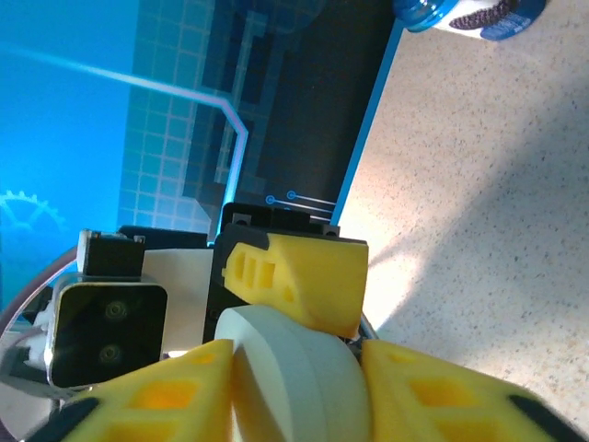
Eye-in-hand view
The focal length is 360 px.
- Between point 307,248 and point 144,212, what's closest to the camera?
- Point 307,248
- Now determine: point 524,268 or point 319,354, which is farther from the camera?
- Point 524,268
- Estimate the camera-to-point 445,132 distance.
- Around 42.6 centimeters
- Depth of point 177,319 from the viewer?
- Around 17.2 centimeters
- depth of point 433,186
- Around 43.0 centimeters
